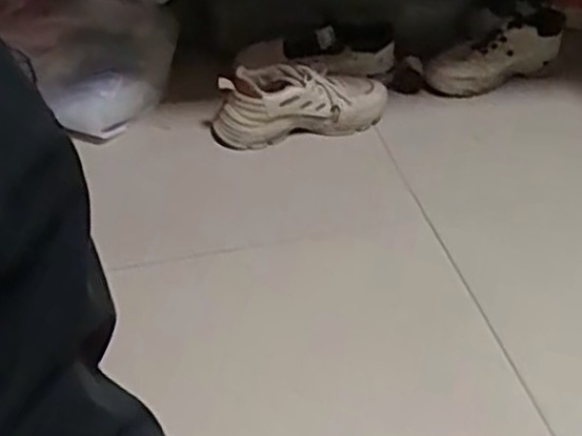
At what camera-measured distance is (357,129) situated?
3.981 feet

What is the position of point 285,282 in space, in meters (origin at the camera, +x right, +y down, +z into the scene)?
(-0.007, 0.091, 1.053)

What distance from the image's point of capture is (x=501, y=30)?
1.293 meters

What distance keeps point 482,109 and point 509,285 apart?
1.049ft

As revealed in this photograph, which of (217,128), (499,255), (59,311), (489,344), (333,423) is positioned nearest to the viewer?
(59,311)

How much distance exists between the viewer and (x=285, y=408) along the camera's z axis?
41.95 inches

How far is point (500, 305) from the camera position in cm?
134.2

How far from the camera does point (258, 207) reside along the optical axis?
1.084 meters

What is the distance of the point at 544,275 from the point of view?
4.303ft

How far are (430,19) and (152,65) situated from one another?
0.481m

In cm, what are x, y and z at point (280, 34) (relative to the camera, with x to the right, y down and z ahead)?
(-1.8, -31.8, 127.1)

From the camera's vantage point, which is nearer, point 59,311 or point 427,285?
point 59,311

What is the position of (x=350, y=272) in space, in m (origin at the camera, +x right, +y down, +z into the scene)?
(0.082, 0.075, 1.010)

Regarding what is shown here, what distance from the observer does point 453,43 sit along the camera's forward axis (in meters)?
1.274

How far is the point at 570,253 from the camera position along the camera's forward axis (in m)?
1.284

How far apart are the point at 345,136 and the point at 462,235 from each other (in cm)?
32.4

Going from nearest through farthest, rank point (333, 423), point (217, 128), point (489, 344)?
point (489, 344), point (333, 423), point (217, 128)

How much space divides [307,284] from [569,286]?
1.808 ft

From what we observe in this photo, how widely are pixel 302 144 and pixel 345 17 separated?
0.262 meters

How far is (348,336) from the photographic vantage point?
1028 millimetres

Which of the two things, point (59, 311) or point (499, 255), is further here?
point (499, 255)

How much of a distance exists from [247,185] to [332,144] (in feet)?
0.523
